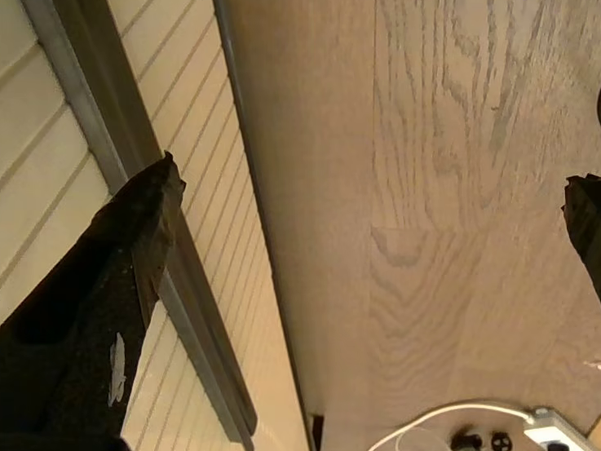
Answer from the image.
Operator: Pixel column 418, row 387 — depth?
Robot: 85.1 centimetres
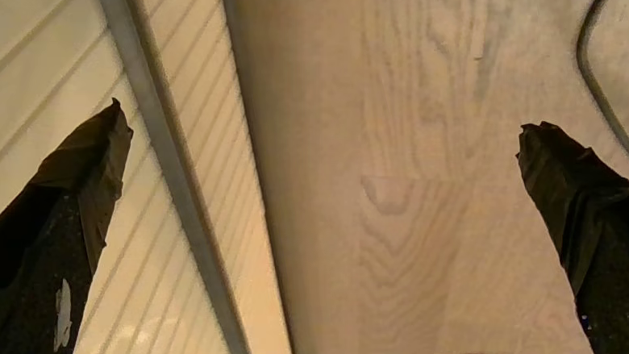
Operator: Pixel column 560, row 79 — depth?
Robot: 49.4 centimetres
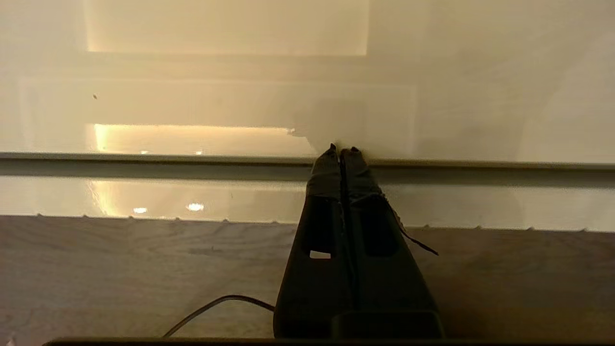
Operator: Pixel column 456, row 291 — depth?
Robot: 57.6 centimetres
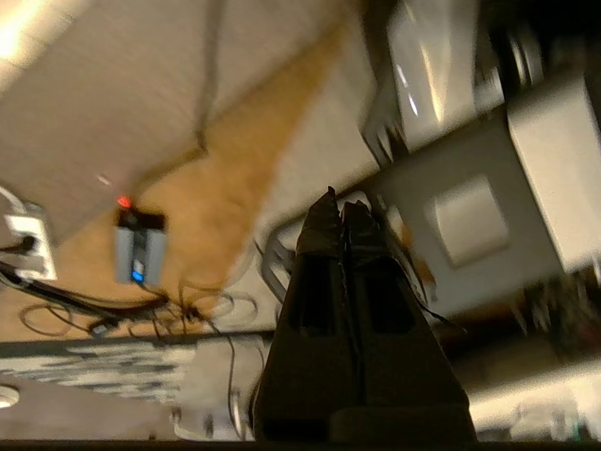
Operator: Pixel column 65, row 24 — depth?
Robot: 57.1 centimetres
